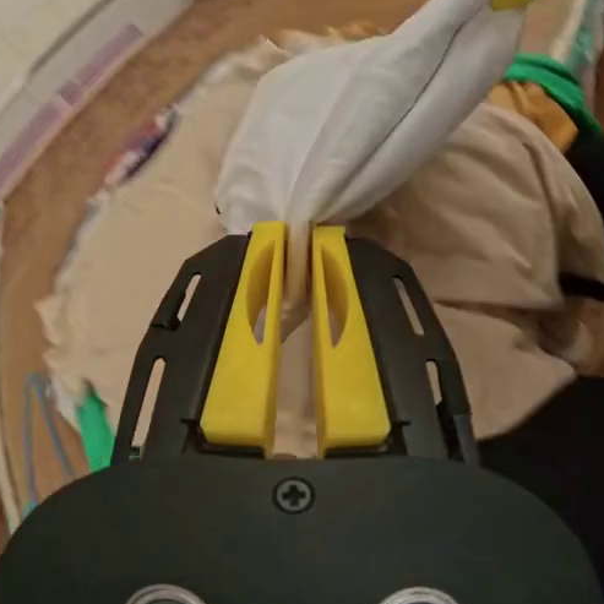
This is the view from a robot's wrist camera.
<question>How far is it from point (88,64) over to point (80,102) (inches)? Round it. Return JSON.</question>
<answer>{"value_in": 9}</answer>
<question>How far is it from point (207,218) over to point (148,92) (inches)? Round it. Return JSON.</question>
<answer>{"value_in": 38}</answer>
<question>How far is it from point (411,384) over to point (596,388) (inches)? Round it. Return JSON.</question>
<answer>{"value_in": 9}</answer>
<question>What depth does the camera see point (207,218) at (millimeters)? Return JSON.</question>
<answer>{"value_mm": 423}</answer>
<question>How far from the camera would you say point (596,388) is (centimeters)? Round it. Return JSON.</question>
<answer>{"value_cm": 20}</answer>
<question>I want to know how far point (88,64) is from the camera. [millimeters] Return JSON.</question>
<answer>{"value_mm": 1348}</answer>
